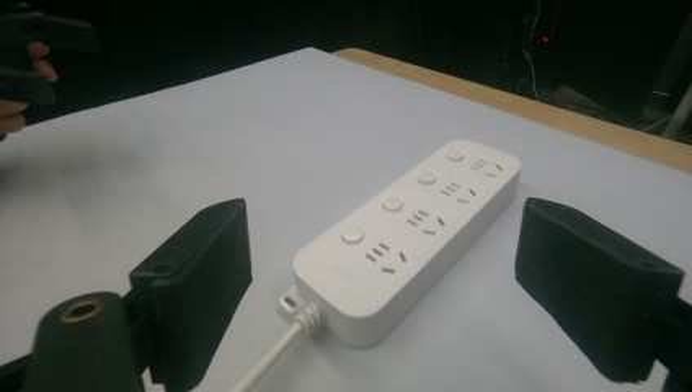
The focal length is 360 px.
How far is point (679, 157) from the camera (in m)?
0.354
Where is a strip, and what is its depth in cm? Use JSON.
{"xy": [412, 237], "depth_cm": 23.0}
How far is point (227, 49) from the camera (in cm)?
76.1
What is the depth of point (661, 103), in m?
1.444
